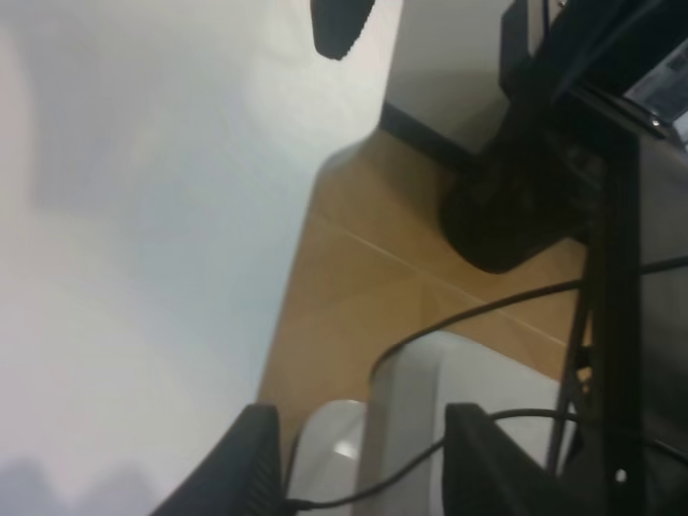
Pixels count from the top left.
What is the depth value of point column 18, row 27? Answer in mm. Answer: 242
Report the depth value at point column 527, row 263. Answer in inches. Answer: 61.8
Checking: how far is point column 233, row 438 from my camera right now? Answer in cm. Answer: 10.4
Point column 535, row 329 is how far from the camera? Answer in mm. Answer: 1461
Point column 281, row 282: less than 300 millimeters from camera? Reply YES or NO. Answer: YES.
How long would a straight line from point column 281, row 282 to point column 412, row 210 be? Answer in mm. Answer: 1228
